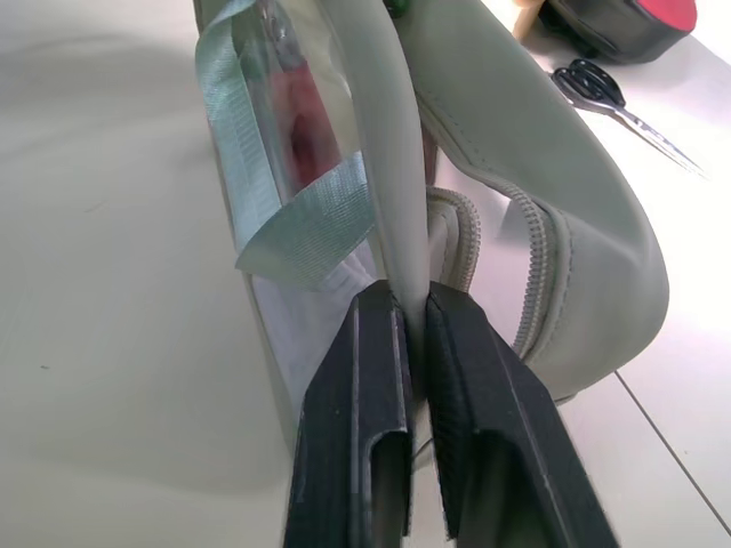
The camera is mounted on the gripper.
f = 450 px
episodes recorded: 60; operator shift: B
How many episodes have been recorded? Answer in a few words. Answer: 60 episodes
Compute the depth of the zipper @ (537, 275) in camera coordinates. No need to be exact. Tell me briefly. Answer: The image puts the zipper @ (537, 275) at a depth of 4in.
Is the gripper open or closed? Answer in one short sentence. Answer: The gripper is closed on the edge of a pouch.
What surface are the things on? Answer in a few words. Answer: A white tabletop
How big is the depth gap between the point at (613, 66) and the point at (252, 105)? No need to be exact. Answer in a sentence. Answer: Taking the point at (252, 105) as the reference, the point at (613, 66) is farther away by 10in.
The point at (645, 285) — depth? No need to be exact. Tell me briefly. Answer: Measured from the camera, the point at (645, 285) is 4in away.
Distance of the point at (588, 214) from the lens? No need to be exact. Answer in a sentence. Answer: The z-distance from the camera to the point at (588, 214) is 4in.
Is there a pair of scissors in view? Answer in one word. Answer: Yes
